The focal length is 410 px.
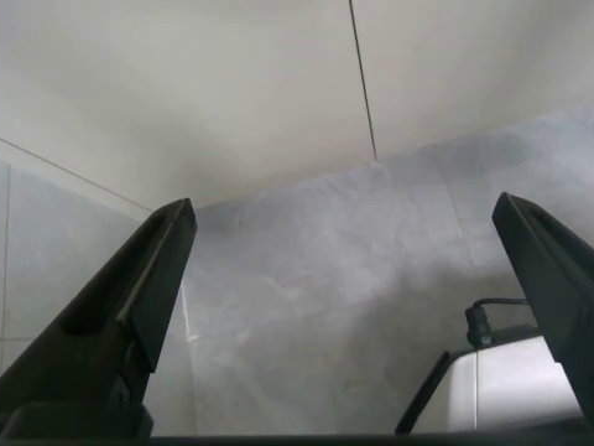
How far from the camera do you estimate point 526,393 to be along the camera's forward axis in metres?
0.41

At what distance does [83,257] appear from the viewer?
54.3 cm

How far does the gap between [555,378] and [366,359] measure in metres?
0.30

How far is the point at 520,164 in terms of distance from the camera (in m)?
0.69

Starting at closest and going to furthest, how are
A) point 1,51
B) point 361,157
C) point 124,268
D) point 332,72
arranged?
point 124,268 < point 1,51 < point 332,72 < point 361,157

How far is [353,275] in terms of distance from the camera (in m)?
0.70

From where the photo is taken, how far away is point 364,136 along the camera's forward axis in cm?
54.8

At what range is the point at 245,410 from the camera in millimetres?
685

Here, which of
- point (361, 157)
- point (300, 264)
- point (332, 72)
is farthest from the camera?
point (300, 264)

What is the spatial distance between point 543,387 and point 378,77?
0.37 metres

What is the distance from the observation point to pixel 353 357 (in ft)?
2.19

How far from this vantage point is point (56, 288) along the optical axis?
0.49 meters

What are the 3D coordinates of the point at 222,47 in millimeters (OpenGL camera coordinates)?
(-64, 149, -348)

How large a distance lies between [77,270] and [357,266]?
0.42 m

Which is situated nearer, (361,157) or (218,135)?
(218,135)

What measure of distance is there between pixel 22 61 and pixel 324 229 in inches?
19.91

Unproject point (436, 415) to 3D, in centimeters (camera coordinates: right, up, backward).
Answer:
(15.2, -21.1, -43.1)

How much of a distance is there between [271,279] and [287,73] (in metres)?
0.42

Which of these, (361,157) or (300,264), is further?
(300,264)

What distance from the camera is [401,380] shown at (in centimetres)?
64.3

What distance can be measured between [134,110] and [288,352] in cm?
46.5

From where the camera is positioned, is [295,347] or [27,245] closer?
[27,245]

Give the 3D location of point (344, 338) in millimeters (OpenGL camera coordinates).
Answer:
(80, -196, -679)
